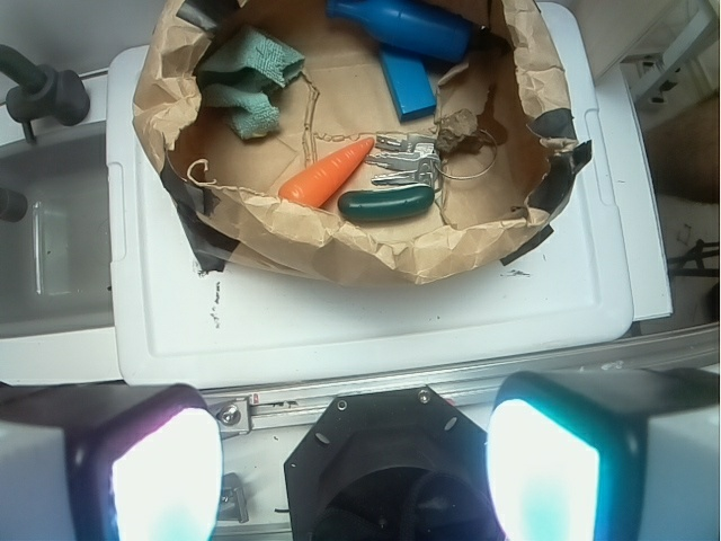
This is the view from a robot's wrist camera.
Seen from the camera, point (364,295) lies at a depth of 315 mm.
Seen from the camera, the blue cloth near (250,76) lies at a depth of 293 mm.
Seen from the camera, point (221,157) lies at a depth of 305 mm.
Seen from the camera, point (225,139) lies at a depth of 307 mm.
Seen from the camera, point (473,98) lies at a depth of 296 mm.
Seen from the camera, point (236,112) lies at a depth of 299 mm.
